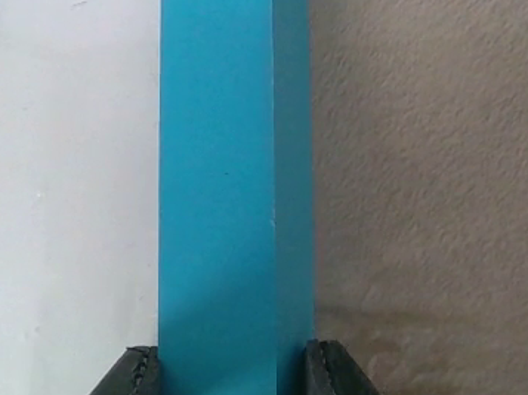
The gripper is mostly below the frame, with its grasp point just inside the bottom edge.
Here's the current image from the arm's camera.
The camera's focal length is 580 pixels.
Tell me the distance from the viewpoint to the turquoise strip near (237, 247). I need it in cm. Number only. 8.1
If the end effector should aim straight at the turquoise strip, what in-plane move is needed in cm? right by 0.0, up by 2.7
